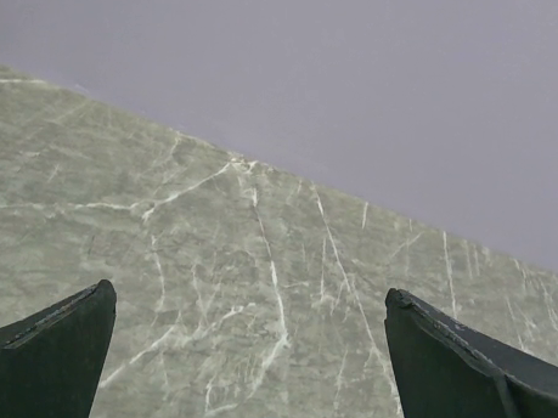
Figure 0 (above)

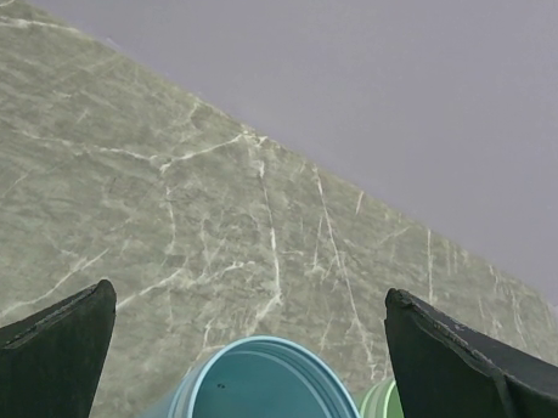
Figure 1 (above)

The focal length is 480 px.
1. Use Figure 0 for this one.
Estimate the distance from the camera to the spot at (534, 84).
Approximately 59.8 cm.
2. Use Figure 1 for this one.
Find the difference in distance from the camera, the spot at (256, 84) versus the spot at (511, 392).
by 55.1 cm
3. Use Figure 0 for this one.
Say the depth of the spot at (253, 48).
The depth is 53.9 cm.
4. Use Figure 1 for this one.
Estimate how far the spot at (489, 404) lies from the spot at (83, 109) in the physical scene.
My estimate is 49.3 cm.
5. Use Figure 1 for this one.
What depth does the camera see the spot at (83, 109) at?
48.9 cm.
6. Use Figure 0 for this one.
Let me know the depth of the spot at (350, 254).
Estimated at 59.1 cm.
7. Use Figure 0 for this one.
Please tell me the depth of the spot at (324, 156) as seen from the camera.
Depth: 64.3 cm.
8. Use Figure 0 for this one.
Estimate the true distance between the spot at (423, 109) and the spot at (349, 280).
Around 23.6 cm, point to point.
